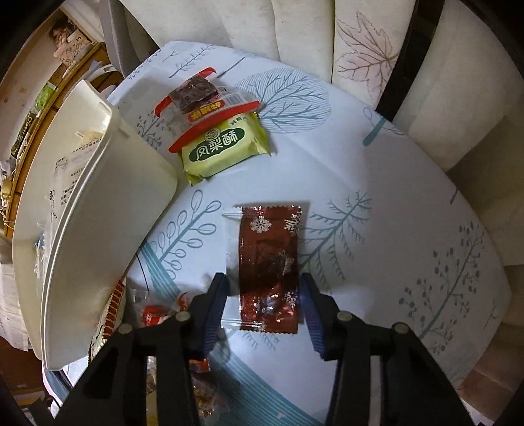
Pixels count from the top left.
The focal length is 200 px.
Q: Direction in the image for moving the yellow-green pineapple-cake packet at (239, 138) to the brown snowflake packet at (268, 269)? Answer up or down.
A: Down.
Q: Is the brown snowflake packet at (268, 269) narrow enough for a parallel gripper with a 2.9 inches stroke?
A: Yes.
